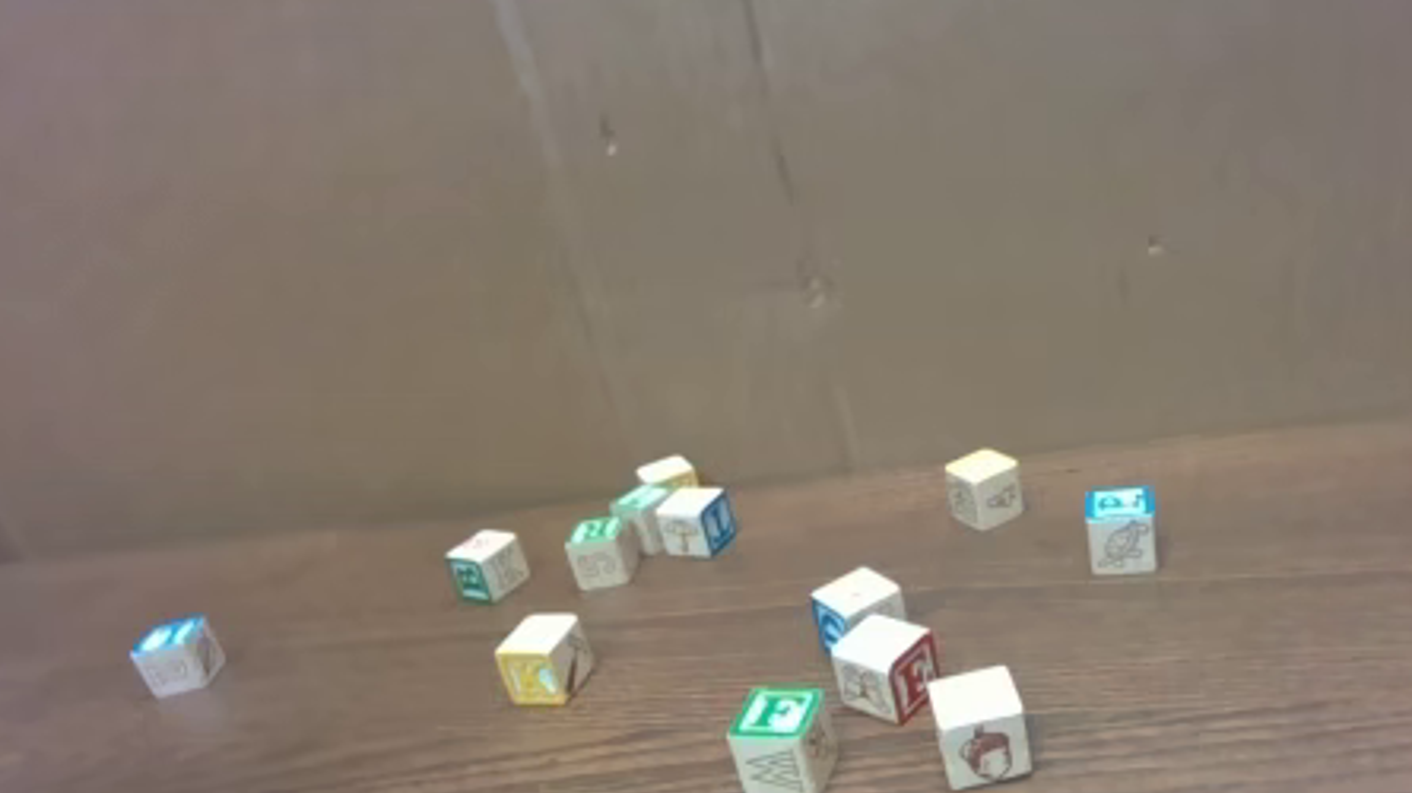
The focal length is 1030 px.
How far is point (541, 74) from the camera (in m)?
0.585
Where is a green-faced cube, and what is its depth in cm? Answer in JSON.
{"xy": [785, 740], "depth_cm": 37.7}
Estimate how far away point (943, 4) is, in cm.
52.7
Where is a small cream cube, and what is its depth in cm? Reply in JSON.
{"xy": [982, 718], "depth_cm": 36.3}
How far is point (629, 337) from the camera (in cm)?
65.2
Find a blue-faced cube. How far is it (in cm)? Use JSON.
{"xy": [179, 655], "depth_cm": 56.3}
